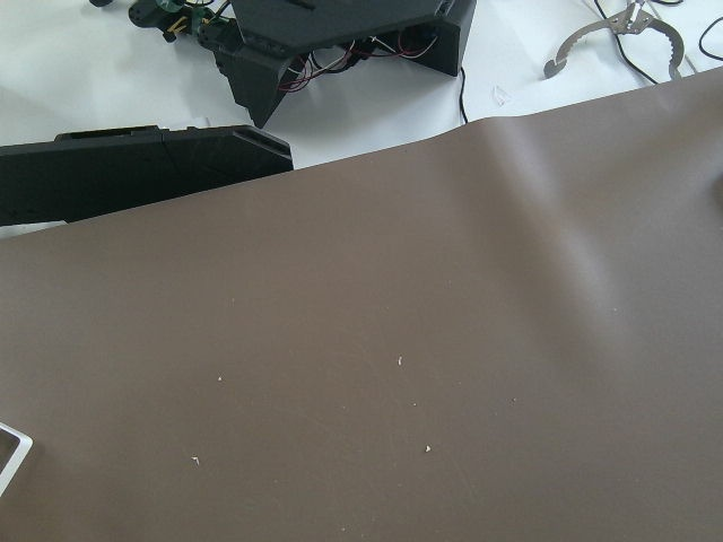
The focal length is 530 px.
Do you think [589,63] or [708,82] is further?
[589,63]

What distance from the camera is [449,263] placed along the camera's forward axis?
1.529 feet

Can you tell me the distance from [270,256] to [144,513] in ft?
0.730

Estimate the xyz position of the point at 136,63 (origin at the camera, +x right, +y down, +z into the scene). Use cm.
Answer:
(-29.1, -27.1, 67.6)

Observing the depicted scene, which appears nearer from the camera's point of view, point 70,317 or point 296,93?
point 70,317

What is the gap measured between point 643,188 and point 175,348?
1.472 ft

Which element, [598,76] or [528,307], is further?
[598,76]

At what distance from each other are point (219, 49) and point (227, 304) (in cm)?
29.3

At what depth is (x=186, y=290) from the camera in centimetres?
45.4

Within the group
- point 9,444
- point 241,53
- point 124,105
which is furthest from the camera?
point 124,105

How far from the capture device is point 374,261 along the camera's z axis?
46.6 cm

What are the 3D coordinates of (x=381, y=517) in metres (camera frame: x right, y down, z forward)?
(0.014, 0.180, 0.388)

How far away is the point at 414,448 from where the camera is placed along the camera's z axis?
407 millimetres

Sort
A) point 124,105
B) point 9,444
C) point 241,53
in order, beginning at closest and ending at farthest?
point 9,444 → point 241,53 → point 124,105

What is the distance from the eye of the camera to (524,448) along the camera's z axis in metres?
0.408

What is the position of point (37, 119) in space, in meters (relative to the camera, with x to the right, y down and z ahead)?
(-0.398, -0.190, 0.643)

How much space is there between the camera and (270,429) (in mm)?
411

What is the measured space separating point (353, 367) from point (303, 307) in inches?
2.63

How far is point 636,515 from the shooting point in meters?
0.391

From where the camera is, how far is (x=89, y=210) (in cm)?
53.8

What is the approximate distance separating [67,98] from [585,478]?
704 millimetres

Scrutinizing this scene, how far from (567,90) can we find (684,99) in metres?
0.159

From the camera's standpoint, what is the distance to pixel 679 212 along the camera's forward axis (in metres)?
0.488
